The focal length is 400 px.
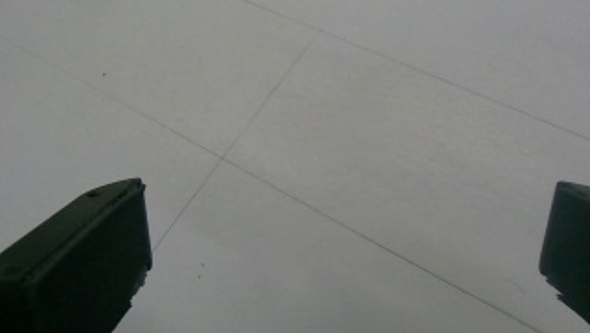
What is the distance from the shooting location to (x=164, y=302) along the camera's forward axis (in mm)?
172

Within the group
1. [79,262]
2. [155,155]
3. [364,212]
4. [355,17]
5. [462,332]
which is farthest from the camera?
[355,17]

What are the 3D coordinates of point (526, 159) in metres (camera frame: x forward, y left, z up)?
(0.183, -0.108, 0.003)

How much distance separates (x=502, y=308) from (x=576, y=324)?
28 mm

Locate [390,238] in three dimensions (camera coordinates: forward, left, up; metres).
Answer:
(0.173, -0.042, -0.031)

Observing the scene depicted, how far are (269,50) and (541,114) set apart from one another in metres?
0.145

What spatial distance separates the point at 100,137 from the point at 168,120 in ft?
0.119

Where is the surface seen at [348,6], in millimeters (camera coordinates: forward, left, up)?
(233, -31, 93)

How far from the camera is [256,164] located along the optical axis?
0.641 ft

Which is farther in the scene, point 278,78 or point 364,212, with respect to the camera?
point 278,78

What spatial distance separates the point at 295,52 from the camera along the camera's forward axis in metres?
0.223

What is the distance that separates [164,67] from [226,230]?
0.345 ft

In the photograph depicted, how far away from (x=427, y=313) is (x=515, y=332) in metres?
0.034

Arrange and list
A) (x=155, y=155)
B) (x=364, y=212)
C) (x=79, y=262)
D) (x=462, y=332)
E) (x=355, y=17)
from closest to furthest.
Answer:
1. (x=79, y=262)
2. (x=462, y=332)
3. (x=364, y=212)
4. (x=155, y=155)
5. (x=355, y=17)

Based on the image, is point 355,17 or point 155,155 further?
point 355,17

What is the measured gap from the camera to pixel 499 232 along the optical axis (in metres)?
0.170

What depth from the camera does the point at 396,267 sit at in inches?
6.61

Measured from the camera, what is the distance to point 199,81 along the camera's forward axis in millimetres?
220

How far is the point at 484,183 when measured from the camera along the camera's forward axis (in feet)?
0.590

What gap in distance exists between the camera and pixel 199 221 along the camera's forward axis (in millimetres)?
186

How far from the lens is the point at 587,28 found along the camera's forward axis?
21.1cm

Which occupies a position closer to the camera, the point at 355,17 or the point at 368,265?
the point at 368,265

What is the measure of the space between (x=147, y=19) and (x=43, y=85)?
7.0cm
